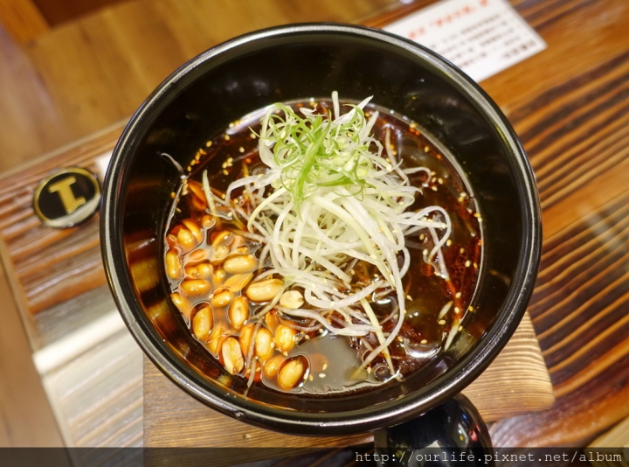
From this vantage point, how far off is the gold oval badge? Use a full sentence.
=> Seen from the camera, the gold oval badge lies at a depth of 13.4 inches.
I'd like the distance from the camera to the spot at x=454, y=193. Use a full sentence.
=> From the lens, the spot at x=454, y=193 is about 11.9 inches away.
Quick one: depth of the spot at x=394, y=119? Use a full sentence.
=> Judging by eye, the spot at x=394, y=119 is 12.5 inches from the camera.
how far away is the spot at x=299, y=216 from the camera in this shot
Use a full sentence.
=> The camera is separated from the spot at x=299, y=216 by 10.8 inches.
